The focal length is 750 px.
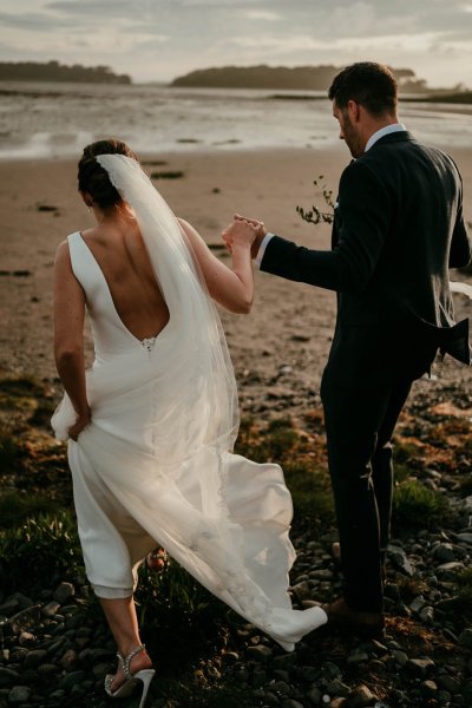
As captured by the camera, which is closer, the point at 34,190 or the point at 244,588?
the point at 244,588

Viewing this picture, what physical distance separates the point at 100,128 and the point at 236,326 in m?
35.5

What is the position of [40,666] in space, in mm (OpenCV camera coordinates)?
(-1010, 1614, 3865)

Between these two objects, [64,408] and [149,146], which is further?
[149,146]

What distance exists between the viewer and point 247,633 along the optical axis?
403 centimetres

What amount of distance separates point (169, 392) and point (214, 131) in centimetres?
4133

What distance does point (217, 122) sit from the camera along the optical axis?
5225 centimetres

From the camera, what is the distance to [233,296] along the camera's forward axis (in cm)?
381

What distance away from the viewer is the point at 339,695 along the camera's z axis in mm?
3561

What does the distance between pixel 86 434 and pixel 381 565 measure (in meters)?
1.74

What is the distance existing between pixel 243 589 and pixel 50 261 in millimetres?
10311

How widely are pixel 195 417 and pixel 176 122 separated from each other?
1941 inches

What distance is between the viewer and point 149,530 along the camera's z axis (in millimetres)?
3570

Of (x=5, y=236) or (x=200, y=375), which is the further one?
(x=5, y=236)

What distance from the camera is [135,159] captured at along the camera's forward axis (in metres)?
3.65

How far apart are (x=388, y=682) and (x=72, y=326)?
7.55 ft

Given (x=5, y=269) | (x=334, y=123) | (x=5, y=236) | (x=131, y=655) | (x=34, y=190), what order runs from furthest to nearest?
(x=334, y=123)
(x=34, y=190)
(x=5, y=236)
(x=5, y=269)
(x=131, y=655)

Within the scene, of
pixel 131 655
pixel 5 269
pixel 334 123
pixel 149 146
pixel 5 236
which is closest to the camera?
pixel 131 655

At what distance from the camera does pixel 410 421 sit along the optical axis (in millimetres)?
7113

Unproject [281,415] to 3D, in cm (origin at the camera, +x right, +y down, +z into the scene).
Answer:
(45, 61, 735)

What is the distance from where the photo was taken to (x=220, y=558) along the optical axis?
3627 mm

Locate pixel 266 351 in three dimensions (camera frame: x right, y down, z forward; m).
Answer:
(0.37, -0.04, 9.20)

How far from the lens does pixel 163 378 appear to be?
368 centimetres
